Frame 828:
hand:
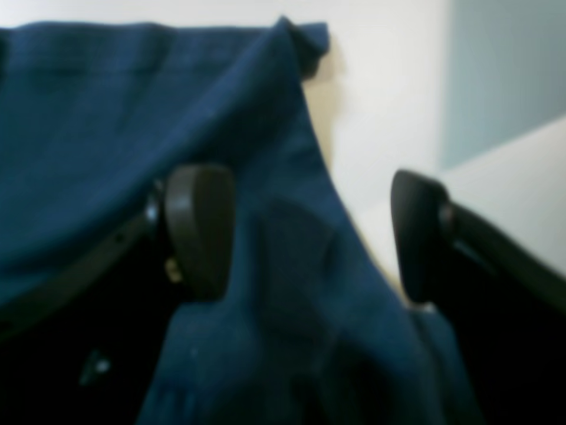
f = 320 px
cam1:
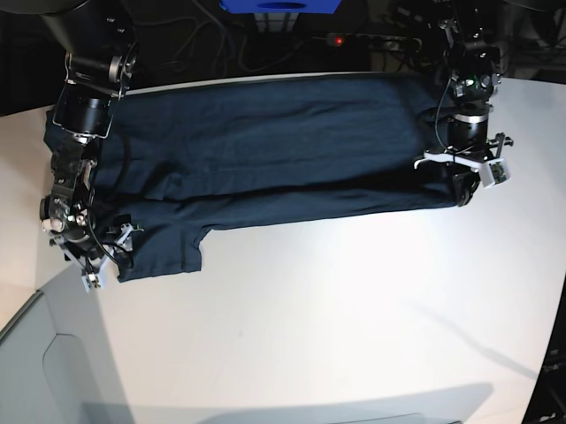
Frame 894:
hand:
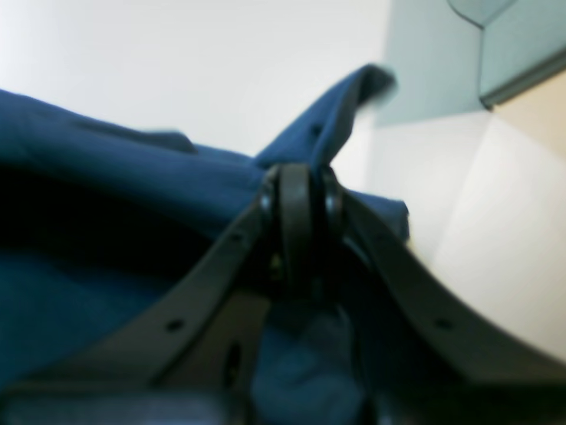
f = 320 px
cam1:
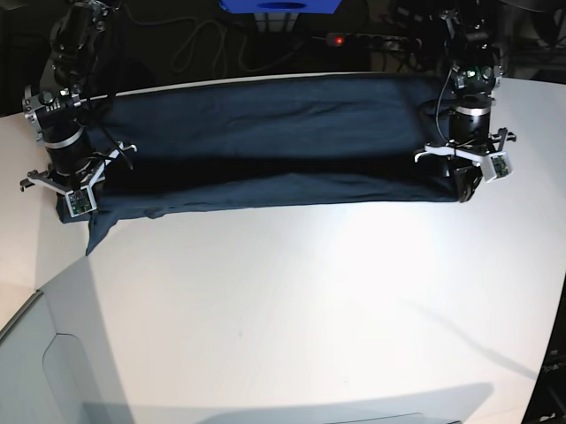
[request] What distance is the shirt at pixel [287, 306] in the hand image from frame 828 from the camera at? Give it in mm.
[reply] 119
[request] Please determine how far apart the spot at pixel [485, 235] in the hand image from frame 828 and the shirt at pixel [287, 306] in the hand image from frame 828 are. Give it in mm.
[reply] 73
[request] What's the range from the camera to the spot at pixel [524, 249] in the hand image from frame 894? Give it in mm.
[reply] 329
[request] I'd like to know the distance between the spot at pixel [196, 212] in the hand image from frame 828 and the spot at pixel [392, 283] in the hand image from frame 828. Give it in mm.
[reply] 83
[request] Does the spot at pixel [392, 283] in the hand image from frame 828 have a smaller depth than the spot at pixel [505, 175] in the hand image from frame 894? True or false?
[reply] True.
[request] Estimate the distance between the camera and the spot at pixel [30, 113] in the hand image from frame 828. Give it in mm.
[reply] 141
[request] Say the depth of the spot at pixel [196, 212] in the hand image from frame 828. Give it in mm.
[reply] 80
